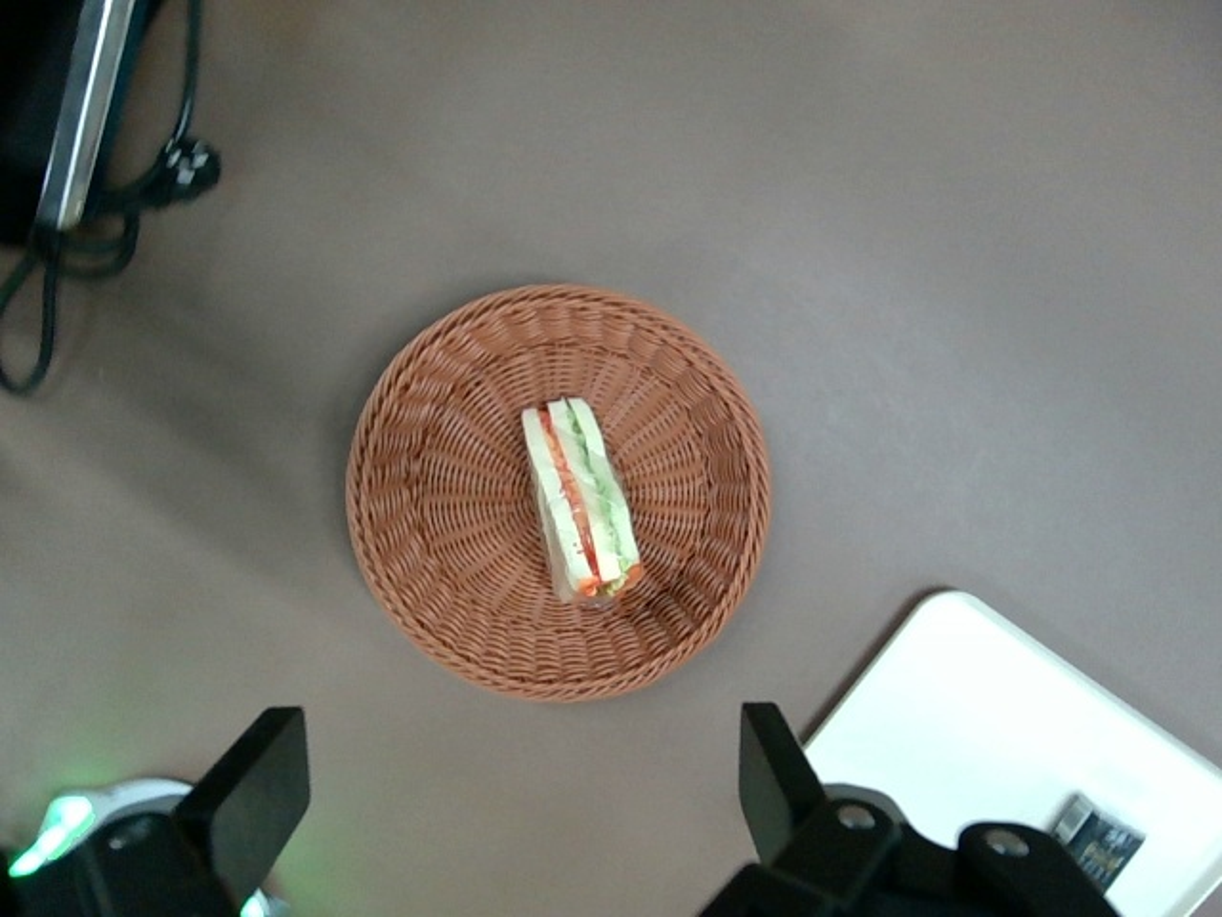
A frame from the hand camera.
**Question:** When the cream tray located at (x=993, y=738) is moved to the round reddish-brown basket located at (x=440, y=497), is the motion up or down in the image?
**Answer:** up

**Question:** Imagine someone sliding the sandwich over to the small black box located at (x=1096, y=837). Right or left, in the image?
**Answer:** right

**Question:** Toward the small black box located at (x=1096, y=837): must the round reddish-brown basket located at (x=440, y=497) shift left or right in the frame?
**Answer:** right

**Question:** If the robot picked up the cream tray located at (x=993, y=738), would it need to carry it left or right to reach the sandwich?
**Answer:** left

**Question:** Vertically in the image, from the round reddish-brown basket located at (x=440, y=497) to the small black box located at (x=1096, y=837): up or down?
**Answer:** down

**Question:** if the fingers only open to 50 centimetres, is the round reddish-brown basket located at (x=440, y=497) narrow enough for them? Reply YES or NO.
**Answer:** YES

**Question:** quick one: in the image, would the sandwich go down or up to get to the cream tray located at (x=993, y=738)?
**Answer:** down

